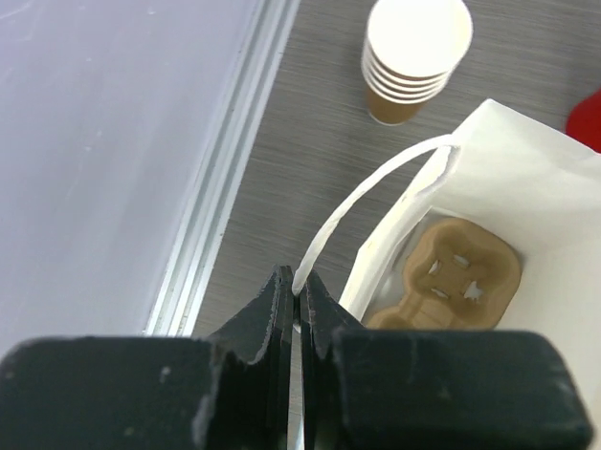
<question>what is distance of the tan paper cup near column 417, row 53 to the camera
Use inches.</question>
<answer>About 12.9in</answer>
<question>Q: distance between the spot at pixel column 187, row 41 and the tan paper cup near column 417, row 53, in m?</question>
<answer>About 0.233m</answer>
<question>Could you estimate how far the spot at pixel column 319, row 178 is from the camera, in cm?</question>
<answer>About 45.7cm</answer>
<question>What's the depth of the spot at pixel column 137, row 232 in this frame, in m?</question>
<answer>About 0.401m</answer>
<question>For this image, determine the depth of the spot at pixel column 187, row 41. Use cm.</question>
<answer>About 38.9cm</answer>
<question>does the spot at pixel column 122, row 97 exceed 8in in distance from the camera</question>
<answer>Yes</answer>
